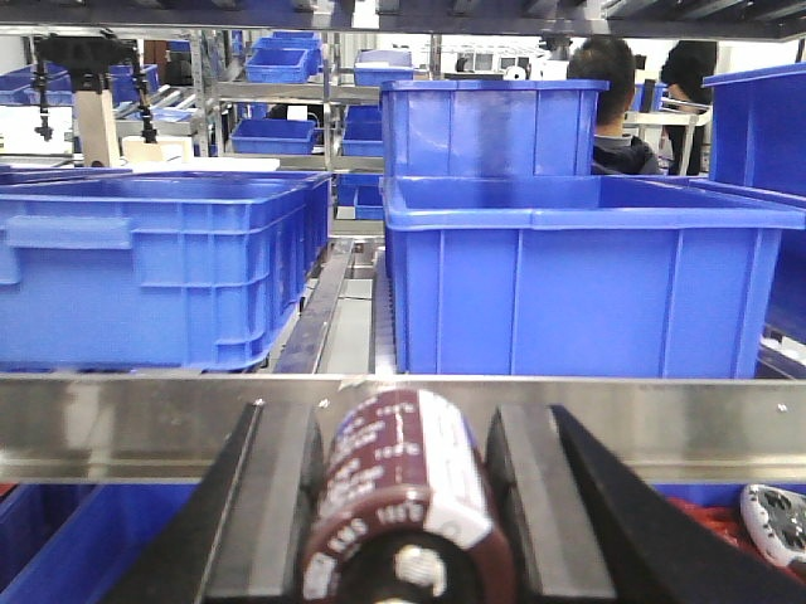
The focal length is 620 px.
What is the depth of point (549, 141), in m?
0.966
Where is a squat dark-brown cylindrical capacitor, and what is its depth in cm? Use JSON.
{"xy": [407, 531], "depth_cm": 8.4}
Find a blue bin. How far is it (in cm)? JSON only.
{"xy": [592, 276], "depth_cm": 53.9}
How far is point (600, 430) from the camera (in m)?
0.556
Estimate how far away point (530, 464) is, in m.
0.097
